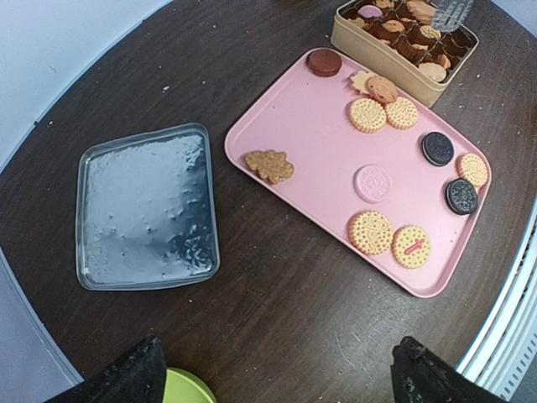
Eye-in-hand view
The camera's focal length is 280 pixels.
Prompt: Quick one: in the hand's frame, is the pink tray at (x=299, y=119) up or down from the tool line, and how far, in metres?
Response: Up 0.050 metres.

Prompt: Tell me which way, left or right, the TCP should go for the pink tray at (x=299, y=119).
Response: Right.

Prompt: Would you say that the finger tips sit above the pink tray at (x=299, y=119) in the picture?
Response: No.

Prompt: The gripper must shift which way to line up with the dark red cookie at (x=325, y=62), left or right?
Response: Right.

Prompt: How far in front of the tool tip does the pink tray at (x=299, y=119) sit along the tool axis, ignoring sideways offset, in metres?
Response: 0.284 metres.

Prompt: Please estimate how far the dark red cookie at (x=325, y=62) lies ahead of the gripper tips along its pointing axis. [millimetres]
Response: 326 millimetres.

